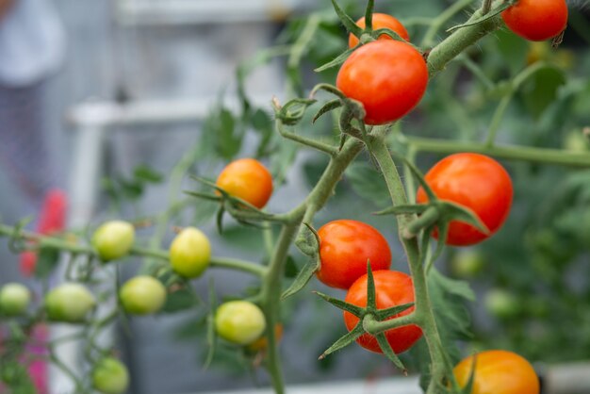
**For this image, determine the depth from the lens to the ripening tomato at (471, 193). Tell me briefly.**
It's 343 mm away.

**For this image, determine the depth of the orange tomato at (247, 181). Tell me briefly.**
It's 422 mm away.

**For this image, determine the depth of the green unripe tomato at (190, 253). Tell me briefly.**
It's 468 mm away.

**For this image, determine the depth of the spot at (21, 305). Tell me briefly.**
It's 543 mm away.

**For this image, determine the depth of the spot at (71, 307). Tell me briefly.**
It's 515 mm away.

